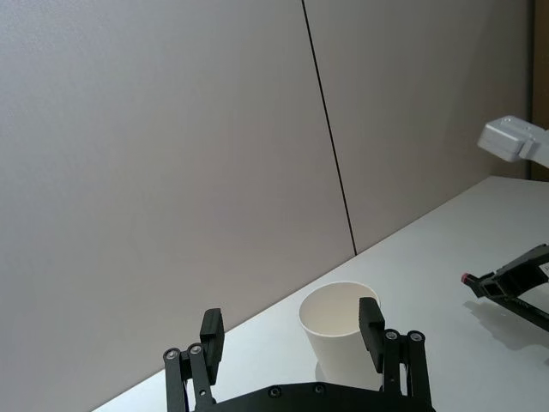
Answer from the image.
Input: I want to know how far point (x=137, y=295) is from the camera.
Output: Somewhere near 46 cm.
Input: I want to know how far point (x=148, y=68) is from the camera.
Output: Somewhere near 41 cm.
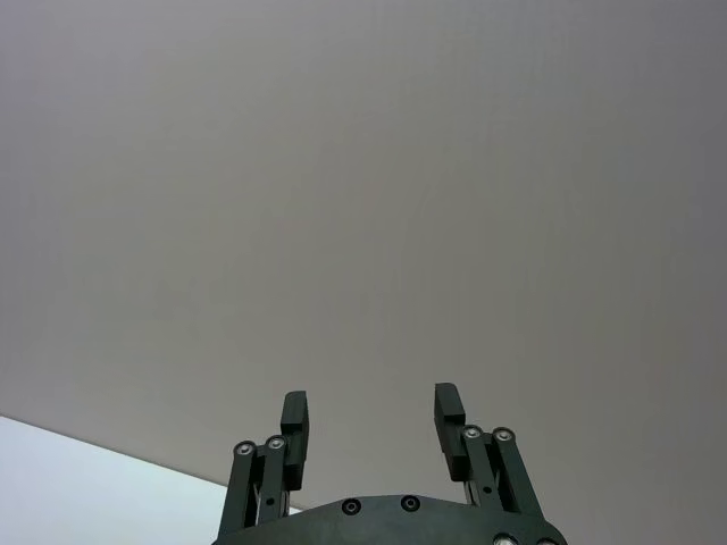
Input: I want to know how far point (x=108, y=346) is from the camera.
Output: Somewhere near 47 cm.
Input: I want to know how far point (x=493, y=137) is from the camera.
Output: Somewhere near 29 cm.
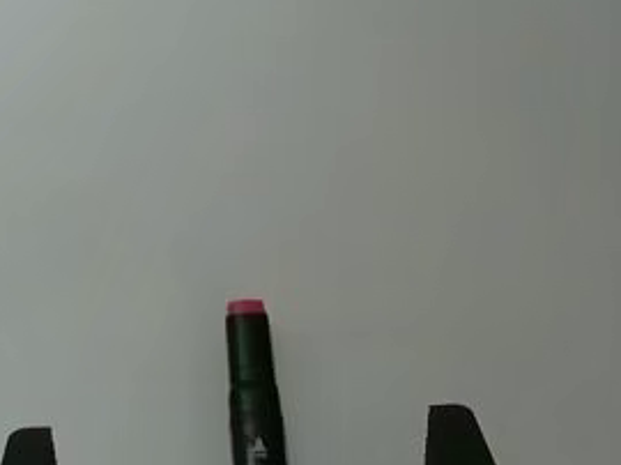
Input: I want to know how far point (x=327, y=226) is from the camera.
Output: Somewhere near 34 cm.
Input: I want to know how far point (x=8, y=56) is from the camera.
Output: Somewhere near 35 cm.
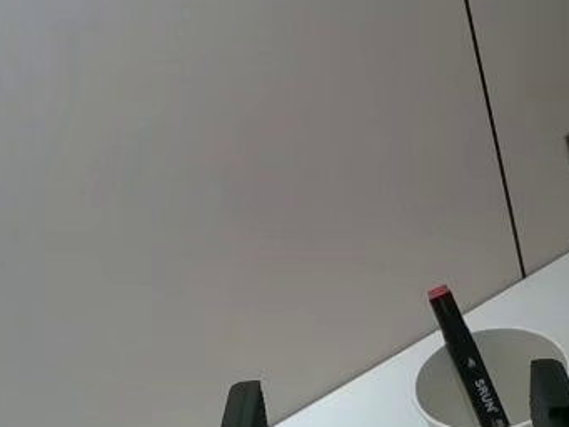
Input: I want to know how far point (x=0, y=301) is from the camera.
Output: Somewhere near 45 cm.
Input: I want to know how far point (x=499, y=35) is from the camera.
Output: Somewhere near 55 cm.
